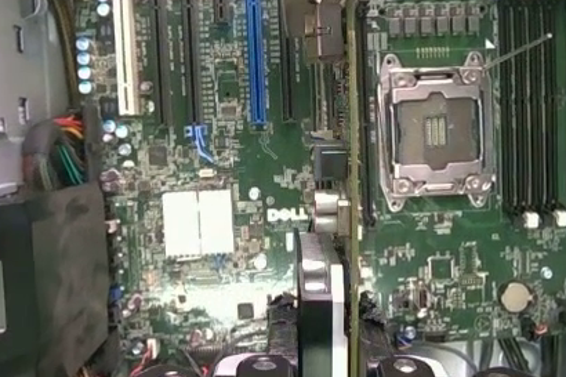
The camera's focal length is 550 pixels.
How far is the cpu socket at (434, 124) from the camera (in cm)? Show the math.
Actual size ≈ 8.5 cm
Edge pixels: (432, 67), (438, 196)
Size in pixels = sqrt((438 - 432)^2 + (196 - 67)^2) = 129 px
Distance = focal length * actual size / size in pixels = 550 * 8.5 / 129 = 36.2 cm
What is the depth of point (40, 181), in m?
0.285
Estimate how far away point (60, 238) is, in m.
0.271
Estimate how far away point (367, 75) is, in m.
0.357
